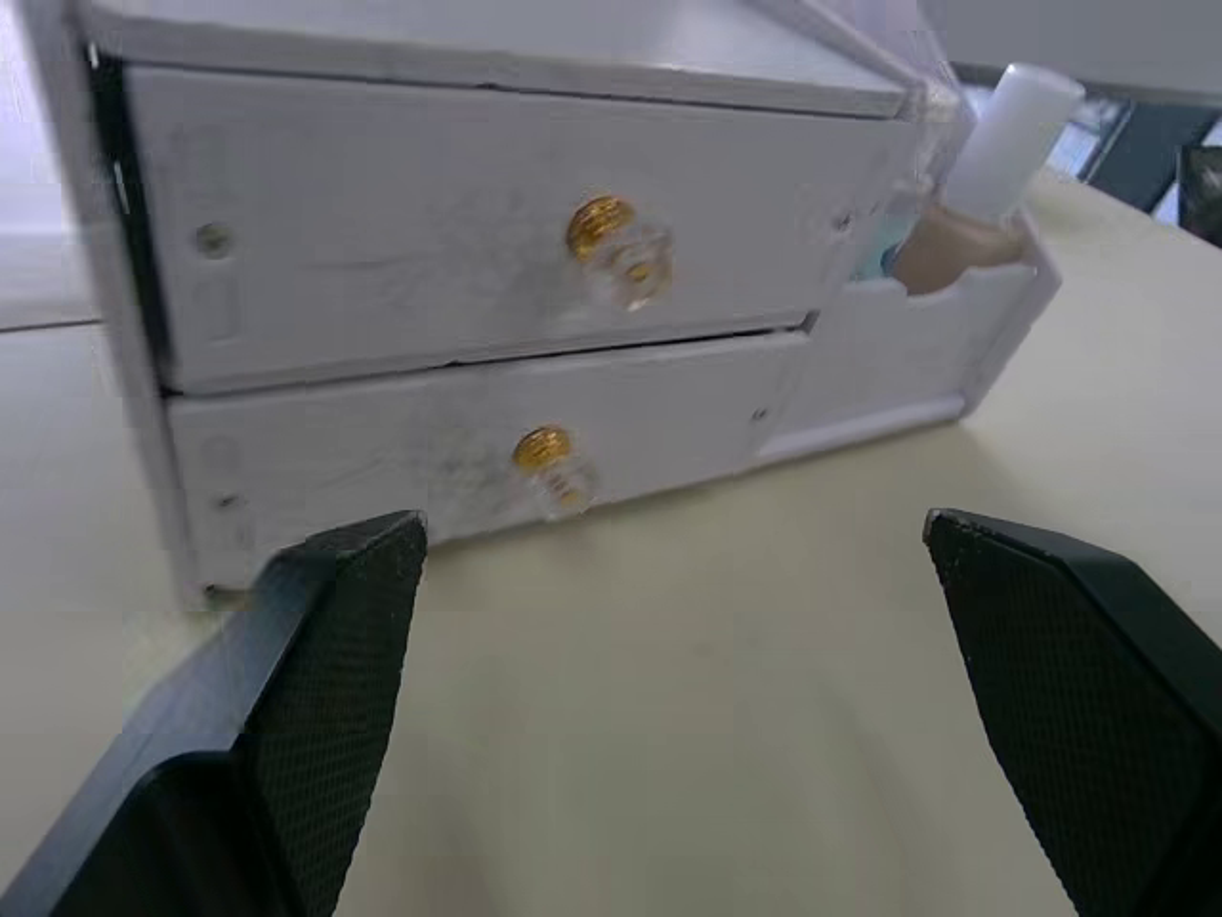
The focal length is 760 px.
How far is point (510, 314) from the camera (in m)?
0.147
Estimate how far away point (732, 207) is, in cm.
15.7
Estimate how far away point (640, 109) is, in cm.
13.2
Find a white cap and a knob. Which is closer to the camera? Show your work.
White cap: at (1033, 104), depth ~ 22.4 cm
Knob: at (621, 253), depth ~ 14.5 cm
Depths: 14.5 < 22.4
Closer to the camera: knob
